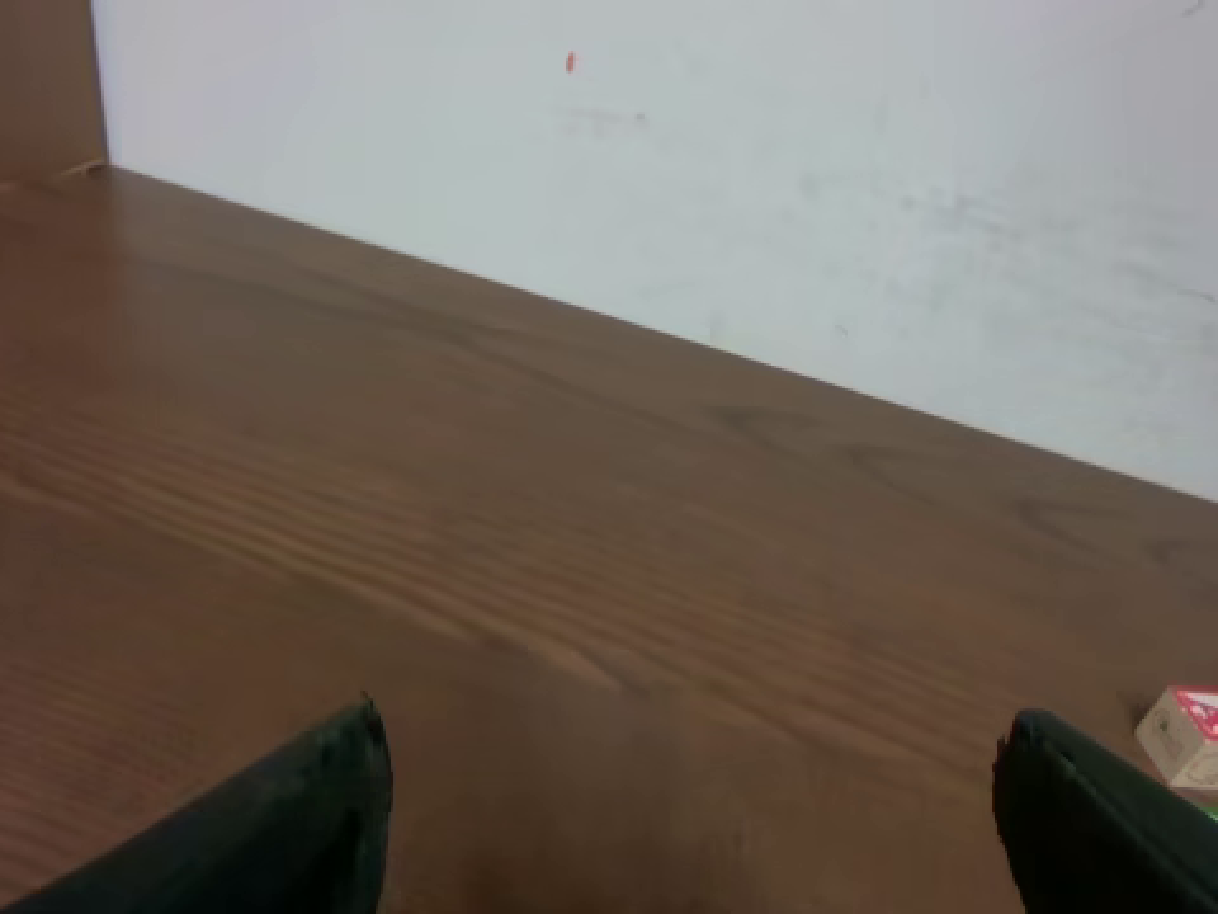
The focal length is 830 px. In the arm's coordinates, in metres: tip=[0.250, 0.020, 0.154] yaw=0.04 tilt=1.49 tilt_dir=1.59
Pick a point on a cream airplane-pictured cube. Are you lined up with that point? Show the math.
Cream airplane-pictured cube: pixel (1193, 735)
Where the gripper would land if lowered vertically: below the picture
Gap right in the picture: about 0.247 m
Gap up in the picture: about 0.167 m
Picture right, in the arm's axes = (cos(yaw), sin(yaw)) = (cos(0.04), sin(0.04)) = (0.999, 0.040)
Picture up, in the arm's axes = (-sin(yaw), cos(yaw)) = (-0.040, 0.999)
Move = gap right * picture right + gap up * picture up = 0.247 * (0.999, 0.040) + 0.167 * (-0.040, 0.999) = (0.240, 0.177) m
New position = tip + move = (0.250, 0.020) + (0.240, 0.177) = (0.490, 0.197) m
Length of the move = sqrt(0.240^2 + 0.177^2) = 0.298 m
Lined up (within 0.02 m)? 0.298 >= 0.02, so no
